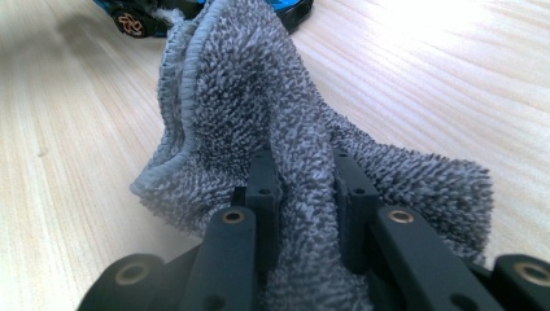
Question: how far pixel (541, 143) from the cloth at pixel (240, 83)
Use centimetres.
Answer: 12.6 cm.

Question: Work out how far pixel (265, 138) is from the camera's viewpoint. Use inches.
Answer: 4.0 in.

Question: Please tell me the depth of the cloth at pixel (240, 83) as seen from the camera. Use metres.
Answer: 0.097 m.

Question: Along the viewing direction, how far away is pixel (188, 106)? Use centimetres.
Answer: 9.3 cm.

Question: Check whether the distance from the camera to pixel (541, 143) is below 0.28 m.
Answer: Yes.

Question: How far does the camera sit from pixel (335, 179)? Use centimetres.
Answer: 8.3 cm.

